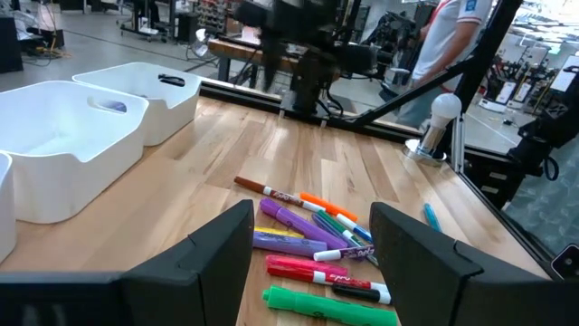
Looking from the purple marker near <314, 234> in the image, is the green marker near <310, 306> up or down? Down.
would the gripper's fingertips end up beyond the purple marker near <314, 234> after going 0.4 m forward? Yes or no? Yes.
